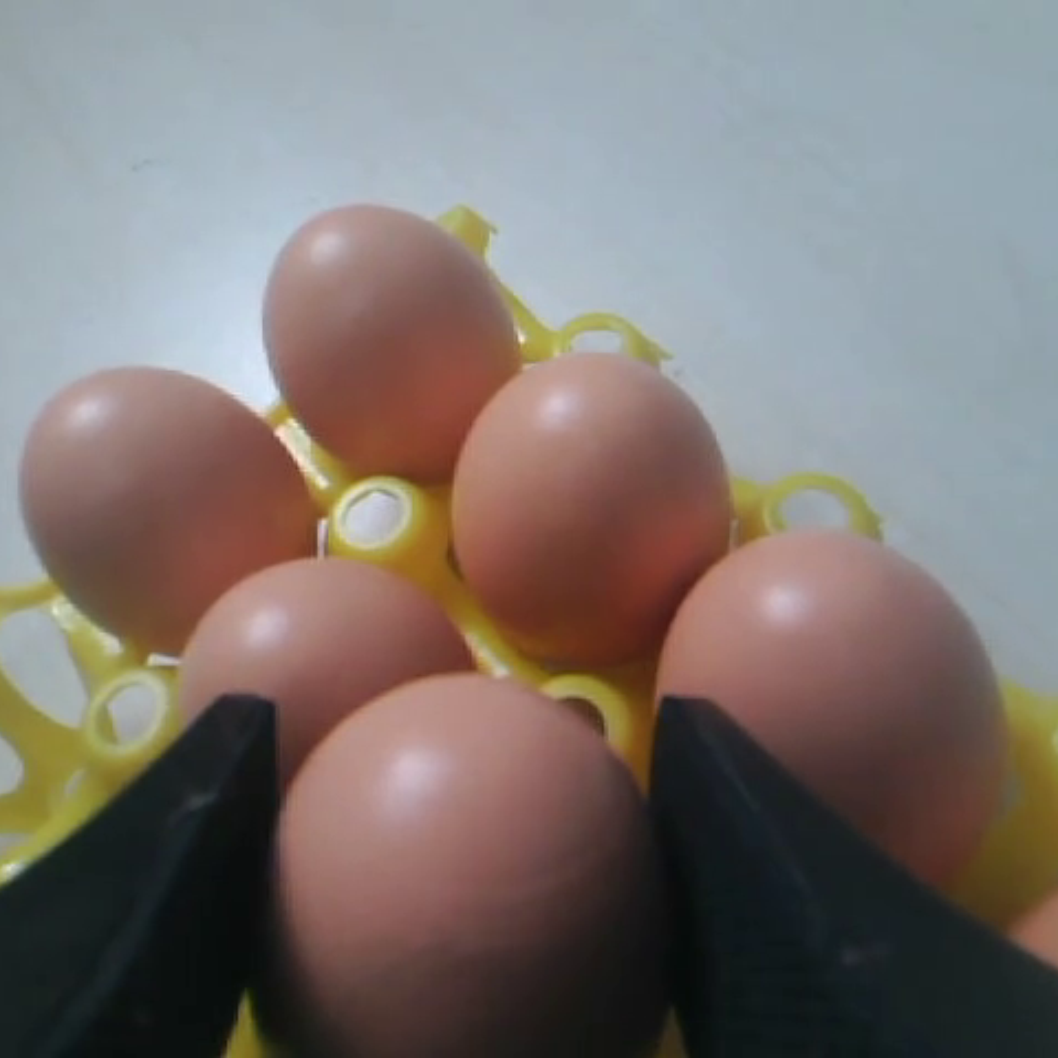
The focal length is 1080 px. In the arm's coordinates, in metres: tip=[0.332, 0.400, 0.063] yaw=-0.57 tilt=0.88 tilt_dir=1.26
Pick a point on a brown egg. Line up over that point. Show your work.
Brown egg: pixel (386, 320)
Going straight down, the gripper lands at: (469, 771)
Error right in the image ≈ -0.017 m
Error up in the image ≈ 0.073 m
Image right, in the arm's axes = (cos(yaw), sin(yaw)) = (cos(-0.57), sin(-0.57)) = (0.842, -0.540)
Image up, in the arm's axes = (-sin(yaw), cos(yaw)) = (0.540, 0.842)
Move = error right × image right + error up × image up = -0.017 × (0.842, -0.540) + 0.073 × (0.540, 0.842) = (0.025, 0.071) m
New position = tip + move = (0.332, 0.400) + (0.025, 0.071) = (0.357, 0.471) m
Distance to move = √(0.025² + 0.071²) = 0.075 m
Lined up before moving (within 0.02 m)? 0.075 ≥ 0.02, so no
